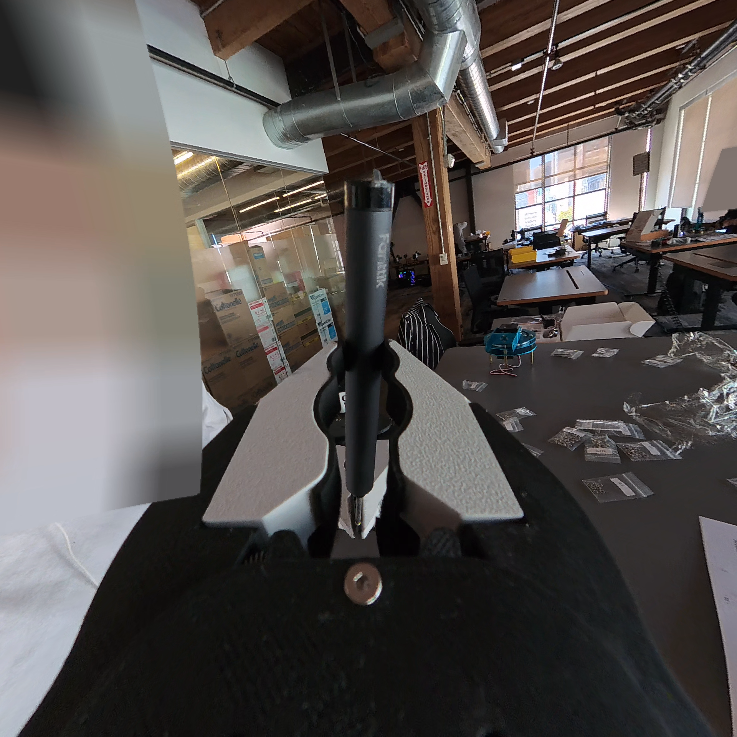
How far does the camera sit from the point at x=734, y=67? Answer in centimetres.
475.2 centimetres

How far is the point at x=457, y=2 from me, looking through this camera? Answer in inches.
80.5 inches

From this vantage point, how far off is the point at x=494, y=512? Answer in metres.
0.065 metres

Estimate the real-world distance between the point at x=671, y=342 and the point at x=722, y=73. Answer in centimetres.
795.3 centimetres

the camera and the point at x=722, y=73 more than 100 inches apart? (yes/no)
yes

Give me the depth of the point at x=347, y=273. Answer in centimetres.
11.5 centimetres

